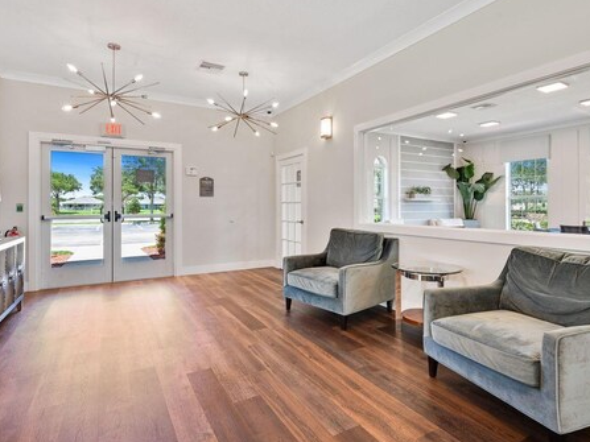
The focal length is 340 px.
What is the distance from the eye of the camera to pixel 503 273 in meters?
2.61

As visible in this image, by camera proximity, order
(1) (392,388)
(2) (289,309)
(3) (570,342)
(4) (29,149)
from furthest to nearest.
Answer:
1. (4) (29,149)
2. (2) (289,309)
3. (1) (392,388)
4. (3) (570,342)

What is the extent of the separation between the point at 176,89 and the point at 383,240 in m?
3.78

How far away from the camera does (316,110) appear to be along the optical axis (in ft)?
16.7

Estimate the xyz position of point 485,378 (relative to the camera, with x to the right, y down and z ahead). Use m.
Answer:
(1.06, 0.87, 2.00)

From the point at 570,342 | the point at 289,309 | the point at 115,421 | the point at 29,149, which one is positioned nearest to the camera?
the point at 570,342

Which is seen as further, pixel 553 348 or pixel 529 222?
pixel 529 222

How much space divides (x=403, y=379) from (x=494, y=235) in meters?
1.43

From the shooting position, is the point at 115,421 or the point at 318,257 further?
the point at 318,257

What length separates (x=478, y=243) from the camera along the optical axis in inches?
120

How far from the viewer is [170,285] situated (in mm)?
5019

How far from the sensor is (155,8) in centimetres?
296

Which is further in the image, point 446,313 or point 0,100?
point 0,100

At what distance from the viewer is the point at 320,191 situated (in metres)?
5.07

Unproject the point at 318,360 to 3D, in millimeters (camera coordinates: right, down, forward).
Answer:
(179, 1060, 2705)

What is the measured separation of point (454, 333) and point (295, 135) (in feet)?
13.8

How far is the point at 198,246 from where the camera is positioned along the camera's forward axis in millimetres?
5811

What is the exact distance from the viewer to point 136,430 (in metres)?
1.88

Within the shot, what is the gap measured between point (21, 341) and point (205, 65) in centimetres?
345

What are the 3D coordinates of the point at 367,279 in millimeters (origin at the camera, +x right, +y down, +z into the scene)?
(716, 564, 3456)

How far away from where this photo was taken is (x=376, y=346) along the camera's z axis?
117 inches

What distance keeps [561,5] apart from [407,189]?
3285 millimetres

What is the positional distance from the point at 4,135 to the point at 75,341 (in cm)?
323
